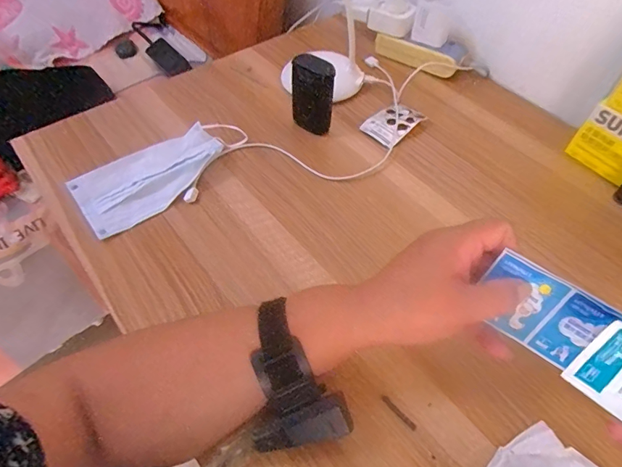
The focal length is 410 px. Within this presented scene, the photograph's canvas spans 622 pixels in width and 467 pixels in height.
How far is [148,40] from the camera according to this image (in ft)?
3.315

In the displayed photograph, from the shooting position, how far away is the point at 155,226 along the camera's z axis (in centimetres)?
43.8

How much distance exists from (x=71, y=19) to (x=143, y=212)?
2.728 ft

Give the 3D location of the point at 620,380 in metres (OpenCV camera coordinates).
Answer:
(0.173, 0.082, 0.229)

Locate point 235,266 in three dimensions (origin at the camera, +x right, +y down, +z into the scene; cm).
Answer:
(-7.6, 3.3, 41.4)

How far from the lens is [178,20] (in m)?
1.039

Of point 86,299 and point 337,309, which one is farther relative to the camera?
point 86,299

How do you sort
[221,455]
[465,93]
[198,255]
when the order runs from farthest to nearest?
[465,93], [198,255], [221,455]

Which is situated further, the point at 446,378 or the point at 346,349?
the point at 446,378

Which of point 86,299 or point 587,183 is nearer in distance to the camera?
point 587,183

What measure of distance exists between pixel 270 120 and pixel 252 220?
0.216 meters

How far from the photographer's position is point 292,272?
0.414 m

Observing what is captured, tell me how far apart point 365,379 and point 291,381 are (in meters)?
0.091

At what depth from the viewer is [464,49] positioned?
0.599 meters

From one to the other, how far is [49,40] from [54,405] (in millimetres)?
1006

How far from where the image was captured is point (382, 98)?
0.586 metres

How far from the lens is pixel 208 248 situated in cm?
42.5

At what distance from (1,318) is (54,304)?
90mm

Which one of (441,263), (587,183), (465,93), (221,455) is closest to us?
(441,263)

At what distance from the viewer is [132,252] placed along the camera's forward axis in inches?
16.28

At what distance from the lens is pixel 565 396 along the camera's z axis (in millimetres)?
340

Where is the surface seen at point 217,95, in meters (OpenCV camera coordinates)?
(-0.134, -0.197, 0.585)

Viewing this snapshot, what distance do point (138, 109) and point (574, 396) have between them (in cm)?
57.5
